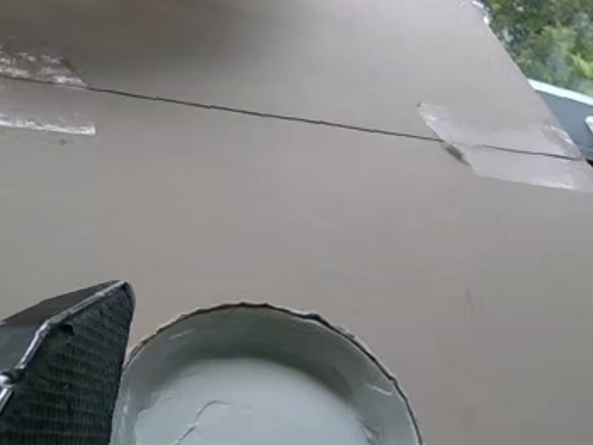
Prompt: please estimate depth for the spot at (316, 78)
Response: Somewhere near 0.352 meters.

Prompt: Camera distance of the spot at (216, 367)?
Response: Around 0.126 meters.

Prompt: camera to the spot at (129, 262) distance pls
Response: About 0.221 meters from the camera.

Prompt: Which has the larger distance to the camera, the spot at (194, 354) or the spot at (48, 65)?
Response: Looks like the spot at (48, 65).

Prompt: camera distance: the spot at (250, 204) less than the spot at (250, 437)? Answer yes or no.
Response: no

